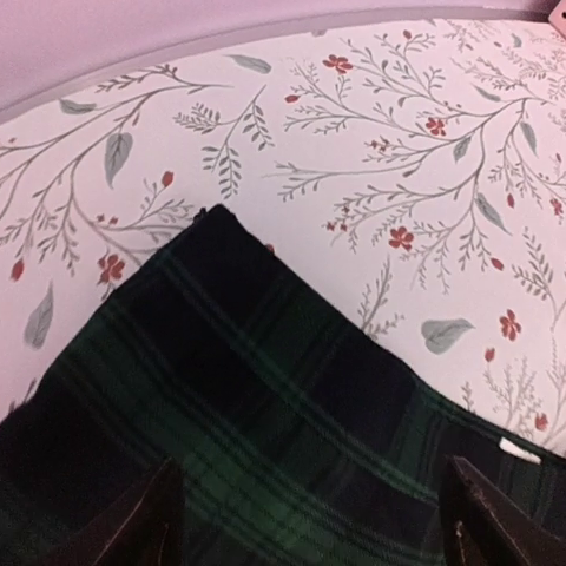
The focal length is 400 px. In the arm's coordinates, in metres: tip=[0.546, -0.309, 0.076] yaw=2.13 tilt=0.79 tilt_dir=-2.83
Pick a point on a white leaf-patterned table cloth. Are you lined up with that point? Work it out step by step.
White leaf-patterned table cloth: at (447, 173)
Spot straight below the gripper: (276, 453)
Offset right in the picture ~ 0.102 m
Offset up in the picture ~ 0.150 m
Picture right, in the arm's axes = (cos(yaw), sin(yaw)) = (cos(2.13), sin(2.13)) = (-0.531, 0.848)
Picture up, in the arm's axes = (-sin(yaw), cos(yaw)) = (-0.848, -0.531)
Move = offset right * picture right + offset up * picture up = 0.102 * (-0.531, 0.848) + 0.150 * (-0.848, -0.531) = (-0.181, 0.007) m
New position = tip + move = (0.546, -0.309) + (-0.181, 0.007) = (0.365, -0.302) m
Distance to move = sqrt((-0.181)**2 + 0.007**2) = 0.181 m
Lined up (within 0.02 m)? 0.181 >= 0.02, so no
